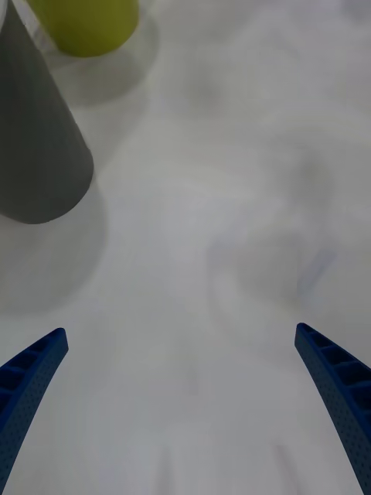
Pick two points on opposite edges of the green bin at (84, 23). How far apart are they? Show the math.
Real span ~ 13.7 cm
Edges: (45, 29), (135, 29)
Span in pixels = 135 - 45 = 90 px
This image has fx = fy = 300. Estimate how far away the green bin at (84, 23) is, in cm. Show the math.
Depth = focal length * real span / span in pixels = 300 * 13.7 / 90 = 45.7 cm
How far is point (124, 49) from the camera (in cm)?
48.4
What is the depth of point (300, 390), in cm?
32.5
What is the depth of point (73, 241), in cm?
40.2
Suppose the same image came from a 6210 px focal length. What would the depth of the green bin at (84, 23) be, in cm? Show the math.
Depth = focal length * real span / span in pixels = 6210 * 13.7 / 90 = 945.3 cm
